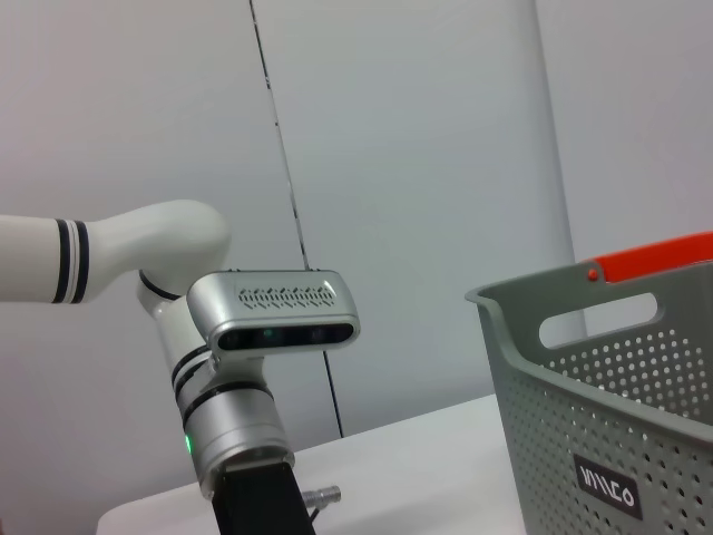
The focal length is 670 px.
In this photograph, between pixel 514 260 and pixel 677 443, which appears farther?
pixel 514 260

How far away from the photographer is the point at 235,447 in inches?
16.38

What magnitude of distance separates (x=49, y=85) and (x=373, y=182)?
39.7 cm

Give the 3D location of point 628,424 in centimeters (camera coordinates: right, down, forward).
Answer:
(13.2, 7.7, 33.9)

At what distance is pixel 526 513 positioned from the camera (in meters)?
0.500

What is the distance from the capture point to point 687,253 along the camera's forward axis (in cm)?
57.6

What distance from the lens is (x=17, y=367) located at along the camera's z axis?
0.794 metres

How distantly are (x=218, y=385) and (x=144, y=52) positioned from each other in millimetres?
510

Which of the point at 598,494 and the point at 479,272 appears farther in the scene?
the point at 479,272

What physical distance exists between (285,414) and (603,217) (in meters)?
0.477

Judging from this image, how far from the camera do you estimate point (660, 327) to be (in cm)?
57.4

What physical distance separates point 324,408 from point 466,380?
0.198 metres

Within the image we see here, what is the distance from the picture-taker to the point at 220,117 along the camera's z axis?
827mm

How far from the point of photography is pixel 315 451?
79.0cm

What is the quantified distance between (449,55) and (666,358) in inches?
19.01

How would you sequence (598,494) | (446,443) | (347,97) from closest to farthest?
(598,494) → (446,443) → (347,97)

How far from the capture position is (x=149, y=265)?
0.534 metres

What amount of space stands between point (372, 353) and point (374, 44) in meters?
0.399

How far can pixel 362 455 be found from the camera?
75.2 centimetres

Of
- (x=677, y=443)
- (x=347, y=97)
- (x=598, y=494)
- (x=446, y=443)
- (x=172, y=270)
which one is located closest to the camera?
(x=677, y=443)

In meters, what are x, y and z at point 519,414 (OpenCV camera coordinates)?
(0.106, 0.099, 0.460)

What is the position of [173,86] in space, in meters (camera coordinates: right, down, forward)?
(-0.227, -0.218, 0.812)
